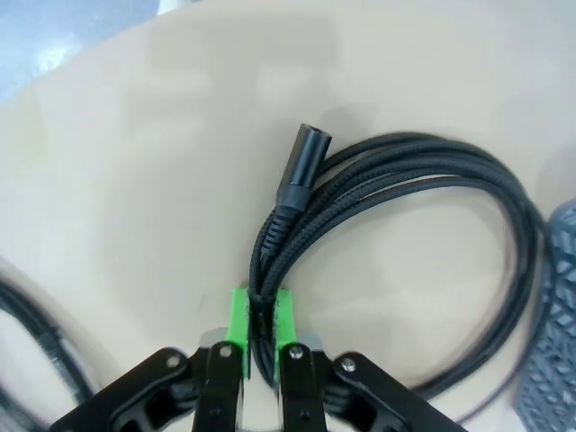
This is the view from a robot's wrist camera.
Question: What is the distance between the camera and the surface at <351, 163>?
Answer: 5.2 inches or so.

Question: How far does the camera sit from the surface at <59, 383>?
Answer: Approximately 6.7 inches.

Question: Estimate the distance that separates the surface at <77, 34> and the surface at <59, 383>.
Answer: About 8.6 inches, straight-line.

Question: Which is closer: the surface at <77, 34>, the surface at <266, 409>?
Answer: That would be the surface at <77, 34>.

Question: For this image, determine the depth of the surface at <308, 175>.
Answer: It's 4.7 inches away.

